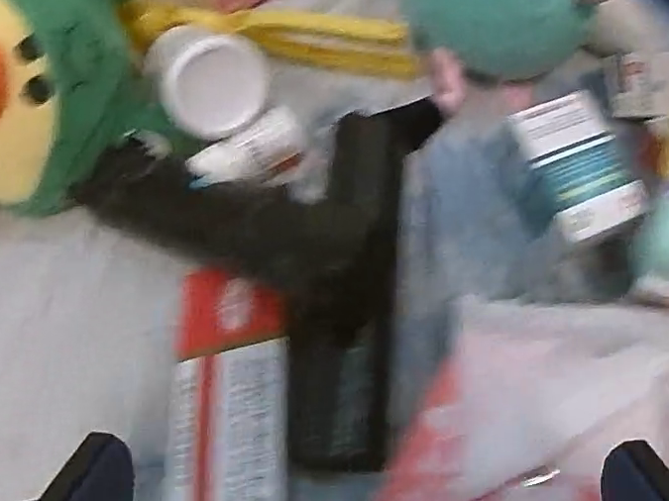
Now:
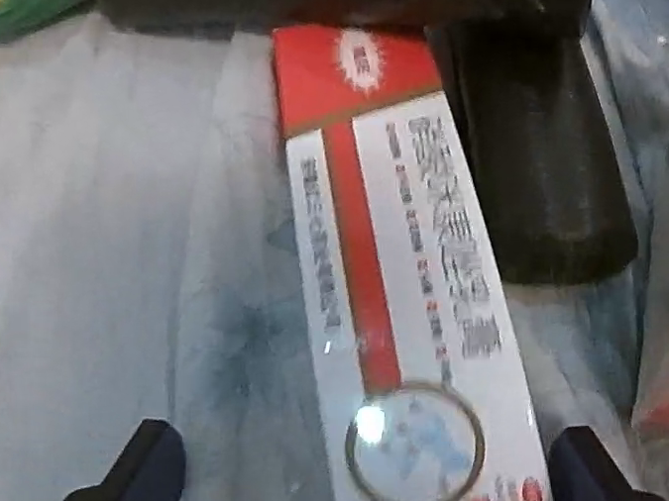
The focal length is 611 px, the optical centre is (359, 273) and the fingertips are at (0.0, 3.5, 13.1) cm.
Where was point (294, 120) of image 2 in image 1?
[184, 348]
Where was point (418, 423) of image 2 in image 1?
out of view
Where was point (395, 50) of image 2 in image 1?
[259, 302]
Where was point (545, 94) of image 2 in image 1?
[340, 349]
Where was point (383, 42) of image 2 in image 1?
[251, 293]
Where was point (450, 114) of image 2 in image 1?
[281, 355]
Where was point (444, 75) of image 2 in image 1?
[283, 327]
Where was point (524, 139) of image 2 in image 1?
[311, 385]
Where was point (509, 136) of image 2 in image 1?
[305, 381]
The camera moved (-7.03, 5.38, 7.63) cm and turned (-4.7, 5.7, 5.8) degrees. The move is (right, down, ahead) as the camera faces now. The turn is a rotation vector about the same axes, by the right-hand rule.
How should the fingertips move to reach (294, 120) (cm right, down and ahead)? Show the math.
In image 1: (184, 348)
Lens distortion: small
With the camera's turn undone = (184, 348) rotated by (4.7, -5.7, -5.8) degrees = (124, 320)
Parallax in y = 320 - 120 = 200 px
Pixels from centre = 320 - 273 = 47 px
Depth = (focal length * move down - pixels from centre * move ahead) / parallax = (611 * 5.38 - 47 * 7.63) / 200 = (3287.18 - 358.61) / 200 = 2928.57 / 200 = 14.6 cm
Right of the camera = (x - centre x) * depth / focal length = (294 - 359) * 14.6 / 611 = -1.6 cm
Down from the camera = (y - centre y) * depth / focal length = (120 - 273) * 14.6 / 611 = -3.7 cm
Offset = (right, down, depth) - fingertips = (-1.6, -3.7, 14.6) - (0.0, 3.5, 13.1) = (-1.6, -7.2, 1.5) cm
Between the fingers? no
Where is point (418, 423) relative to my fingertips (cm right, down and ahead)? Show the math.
In image 1: out of view, so can't triangulate
Depth by eye ~ 11.1 cm
Right of the camera = (x - centre x) * depth / focal length = (418 - 359) * 11.1 / 611 = 1.1 cm
Down from the camera = (y - centre y) * depth / focal length = (423 - 273) * 11.1 / 611 = 2.7 cm
Offset = (right, down, depth) - fingertips = (1.1, 2.7, 11.1) - (0.0, 3.5, 13.1) = (1.1, -0.8, -2.0) cm
Between the fingers? maybe
